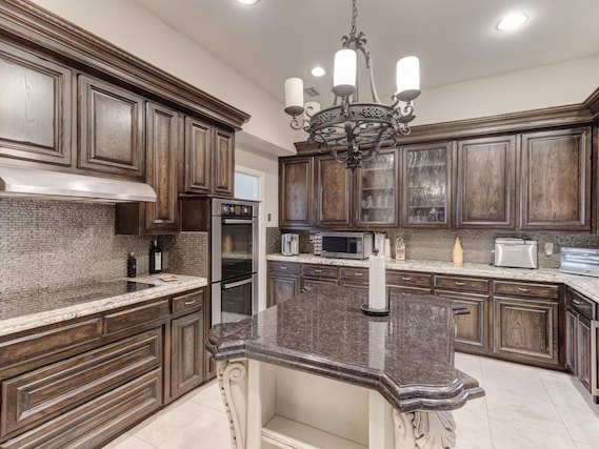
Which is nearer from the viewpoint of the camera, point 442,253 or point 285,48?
point 285,48

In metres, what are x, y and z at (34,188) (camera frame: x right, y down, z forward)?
(-1.41, -0.19, 1.66)

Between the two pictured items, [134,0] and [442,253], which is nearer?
[134,0]

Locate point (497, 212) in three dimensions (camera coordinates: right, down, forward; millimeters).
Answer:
(2144, -126, 3484)

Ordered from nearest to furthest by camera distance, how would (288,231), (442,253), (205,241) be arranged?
1. (205,241)
2. (442,253)
3. (288,231)

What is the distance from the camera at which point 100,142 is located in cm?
219

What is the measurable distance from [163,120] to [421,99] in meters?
3.10

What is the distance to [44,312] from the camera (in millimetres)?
1686

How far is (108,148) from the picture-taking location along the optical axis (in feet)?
7.36

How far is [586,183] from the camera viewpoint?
310 centimetres

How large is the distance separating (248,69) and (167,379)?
10.1 feet

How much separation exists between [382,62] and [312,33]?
2.96 feet

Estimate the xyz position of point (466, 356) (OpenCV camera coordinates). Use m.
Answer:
(1.77, 1.40, 3.39)

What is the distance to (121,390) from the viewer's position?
207 centimetres

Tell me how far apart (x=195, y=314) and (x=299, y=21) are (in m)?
2.59

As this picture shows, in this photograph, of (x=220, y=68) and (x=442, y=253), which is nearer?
(x=220, y=68)

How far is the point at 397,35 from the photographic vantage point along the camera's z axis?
2823 millimetres

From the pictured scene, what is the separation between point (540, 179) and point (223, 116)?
3.29 metres

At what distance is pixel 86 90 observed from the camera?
210cm

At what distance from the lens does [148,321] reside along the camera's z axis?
88.6 inches

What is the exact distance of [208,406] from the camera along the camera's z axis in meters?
2.49

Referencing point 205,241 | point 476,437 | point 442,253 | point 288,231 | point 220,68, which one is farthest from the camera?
point 288,231

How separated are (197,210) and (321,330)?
1.73 metres
